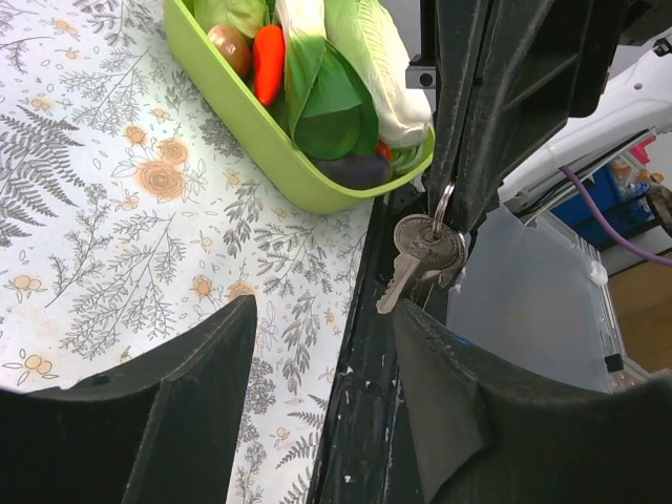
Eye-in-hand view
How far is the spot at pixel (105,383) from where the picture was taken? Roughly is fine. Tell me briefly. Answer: The camera is 7 centimetres from the spot at pixel (105,383).
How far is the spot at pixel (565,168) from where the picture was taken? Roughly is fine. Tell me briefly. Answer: The camera is 45 centimetres from the spot at pixel (565,168).
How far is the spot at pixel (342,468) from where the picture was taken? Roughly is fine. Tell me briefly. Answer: The camera is 37 centimetres from the spot at pixel (342,468).
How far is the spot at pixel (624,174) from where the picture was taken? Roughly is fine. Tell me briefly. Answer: The camera is 230 centimetres from the spot at pixel (624,174).
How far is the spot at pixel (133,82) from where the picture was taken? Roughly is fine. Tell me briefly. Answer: The camera is 44 centimetres from the spot at pixel (133,82).
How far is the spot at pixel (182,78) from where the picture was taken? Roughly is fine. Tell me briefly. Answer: The camera is 48 centimetres from the spot at pixel (182,78).
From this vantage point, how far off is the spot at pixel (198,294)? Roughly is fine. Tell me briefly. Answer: I'd estimate 37 centimetres.
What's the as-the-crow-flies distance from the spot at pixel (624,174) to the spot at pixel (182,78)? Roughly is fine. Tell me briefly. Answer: Roughly 260 centimetres in a straight line.
